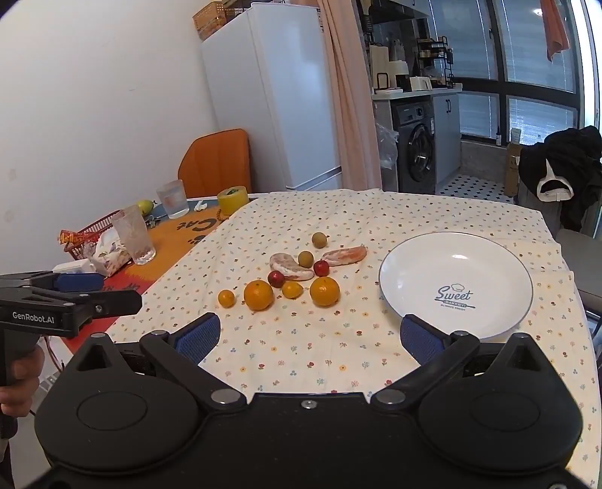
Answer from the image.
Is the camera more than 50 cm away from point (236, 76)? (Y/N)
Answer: Y
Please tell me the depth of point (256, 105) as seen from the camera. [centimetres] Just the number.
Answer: 108.2
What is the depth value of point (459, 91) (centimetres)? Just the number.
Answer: 203.0
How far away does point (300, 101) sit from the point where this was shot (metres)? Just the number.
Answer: 1.089
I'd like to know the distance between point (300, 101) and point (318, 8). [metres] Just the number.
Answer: 0.534
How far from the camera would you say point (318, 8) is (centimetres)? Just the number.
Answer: 96.7
